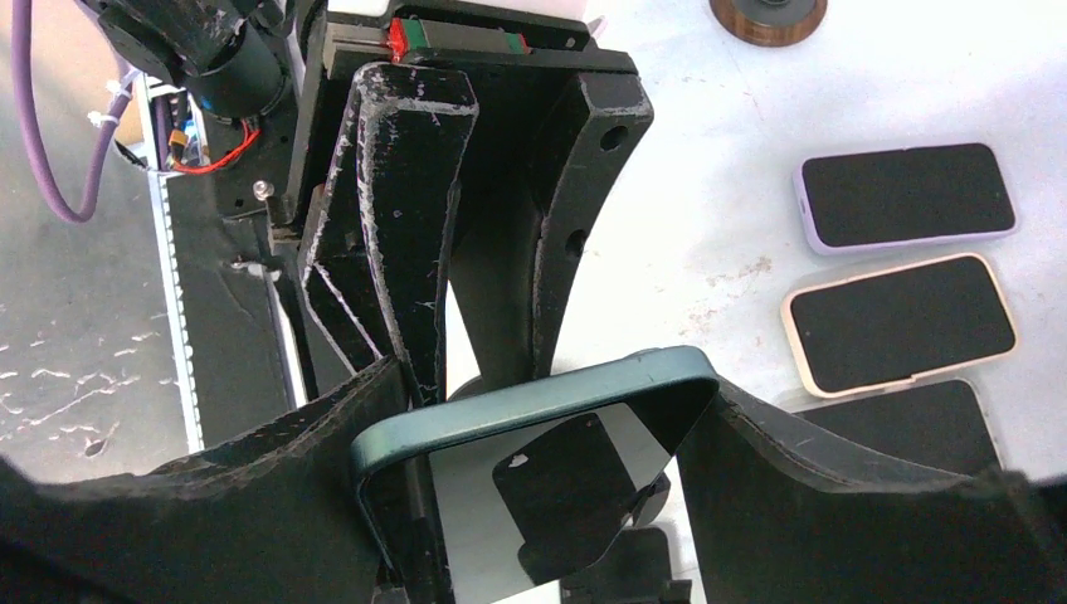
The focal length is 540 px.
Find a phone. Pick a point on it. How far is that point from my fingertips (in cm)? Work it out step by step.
Where the fingertips would meet: pixel (535, 368), depth ≈ 14.9 cm
Phone: pixel (899, 198), depth ≈ 38.6 cm
Forward = object depth - fingertip depth = 38.6 - 14.9 = 23.7 cm
Right of the fingertips ≈ 26.0 cm
Down from the fingertips ≈ -9.3 cm
Distance = sqrt(forward^2 + right^2 + down^2) = sqrt(23.7^2 + 26.0^2 + (-9.3)^2) = 36.4 cm
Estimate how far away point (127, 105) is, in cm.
40.9
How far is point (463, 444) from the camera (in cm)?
9.8
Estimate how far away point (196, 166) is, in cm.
39.2
